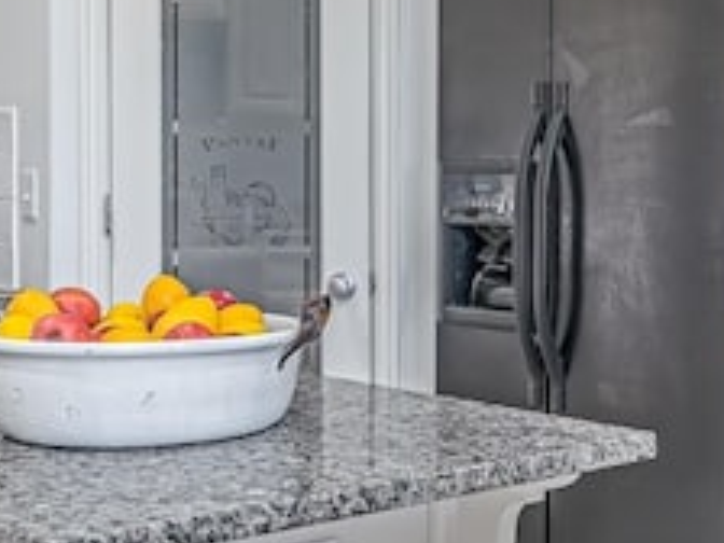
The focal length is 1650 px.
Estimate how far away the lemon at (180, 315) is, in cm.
194.3
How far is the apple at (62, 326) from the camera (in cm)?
190.0
